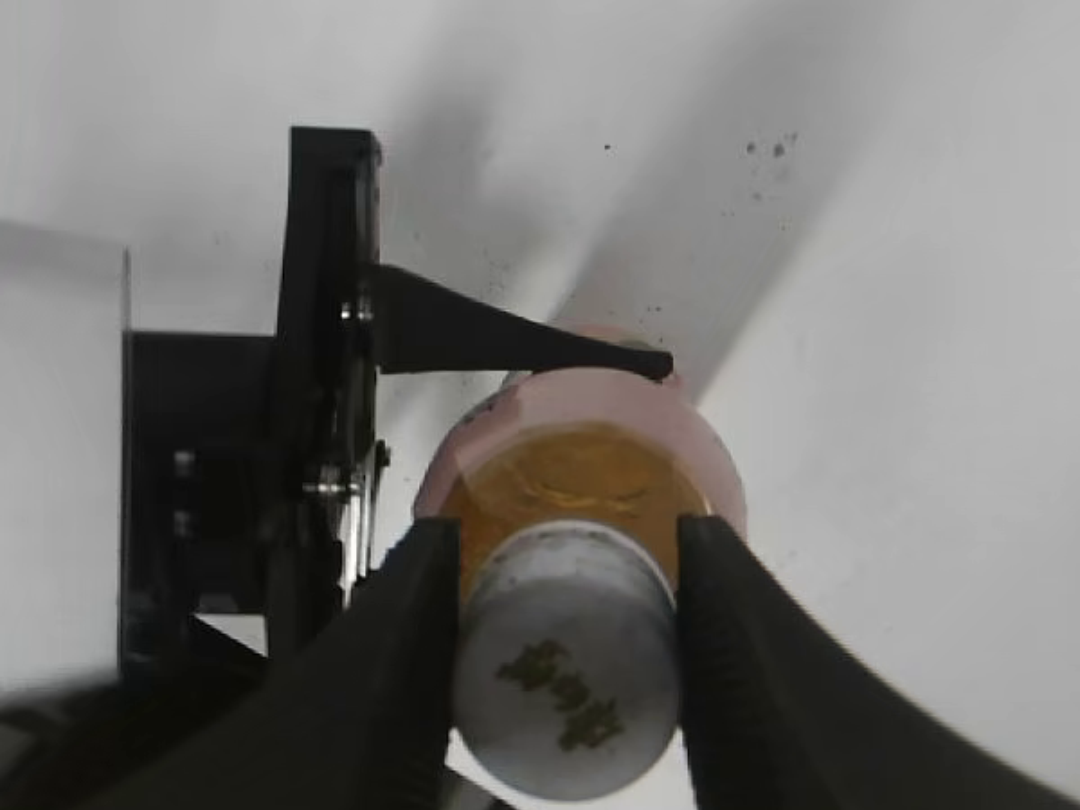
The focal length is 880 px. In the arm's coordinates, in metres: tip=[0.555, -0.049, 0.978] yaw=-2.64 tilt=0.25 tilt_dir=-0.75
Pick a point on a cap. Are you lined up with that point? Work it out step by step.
Cap: at (564, 663)
Going straight down, the gripper lands at: (572, 583)
Error right in the picture ≈ 0.000 m
Error up in the picture ≈ -0.004 m
Picture right, in the arm's axes = (cos(yaw), sin(yaw)) = (cos(-2.64), sin(-2.64)) = (-0.877, -0.481)
Picture up, in the arm's axes = (-sin(yaw), cos(yaw)) = (0.481, -0.877)
Move = error right × picture right + error up × picture up = 0.000 × (-0.877, -0.481) + (-0.004) × (0.481, -0.877) = (-0.002, 0.004) m
Goal = tip + move = (0.555, -0.049) + (-0.002, 0.004) = (0.553, -0.045) m
Length of the move = √((-0.002)² + 0.004²) = 0.004 m
Lined up (within 0.02 m)? 0.004 < 0.02, so yes
